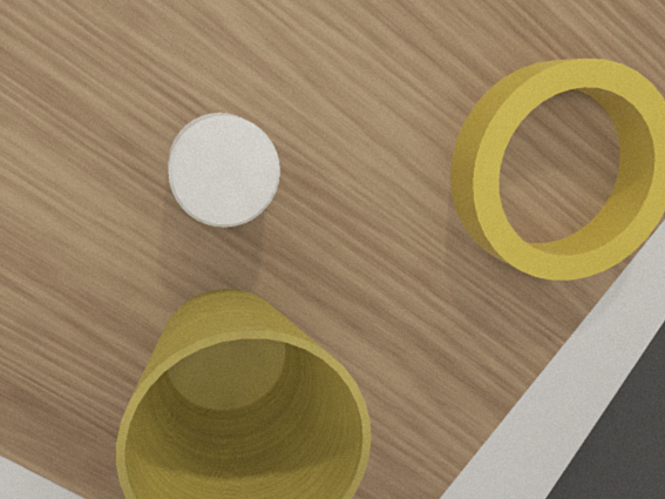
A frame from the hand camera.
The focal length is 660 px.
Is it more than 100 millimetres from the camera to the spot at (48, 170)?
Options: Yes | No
Yes
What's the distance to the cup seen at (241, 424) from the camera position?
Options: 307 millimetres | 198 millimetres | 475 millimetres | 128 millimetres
307 millimetres
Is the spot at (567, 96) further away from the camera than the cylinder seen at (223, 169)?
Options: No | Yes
Yes
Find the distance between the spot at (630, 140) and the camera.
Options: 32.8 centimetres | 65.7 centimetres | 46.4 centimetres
32.8 centimetres
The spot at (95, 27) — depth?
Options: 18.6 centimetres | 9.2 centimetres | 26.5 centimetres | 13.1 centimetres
26.5 centimetres
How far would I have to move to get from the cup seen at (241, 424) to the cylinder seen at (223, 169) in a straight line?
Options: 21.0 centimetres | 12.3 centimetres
12.3 centimetres
